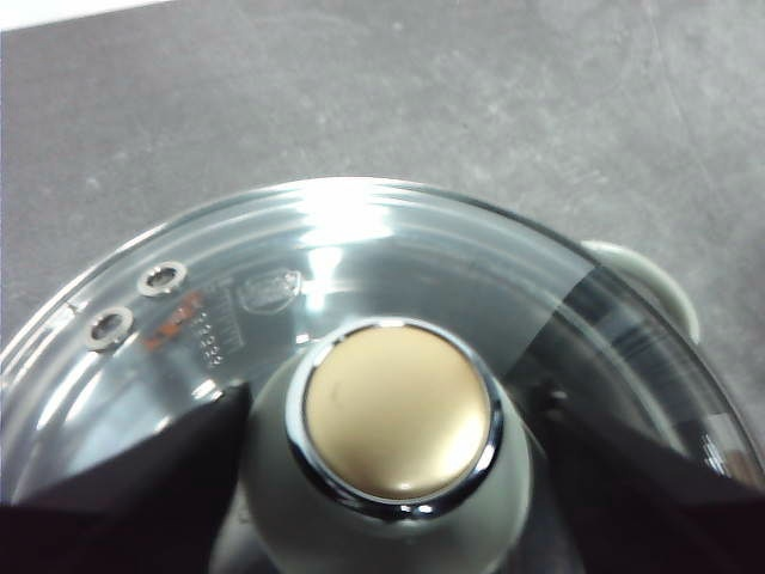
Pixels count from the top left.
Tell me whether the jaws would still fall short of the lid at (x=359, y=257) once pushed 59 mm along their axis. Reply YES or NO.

YES

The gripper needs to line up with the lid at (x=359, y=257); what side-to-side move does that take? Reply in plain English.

The left/right displacement of the lid at (x=359, y=257) relative to the tool tip is 13 mm to the left.

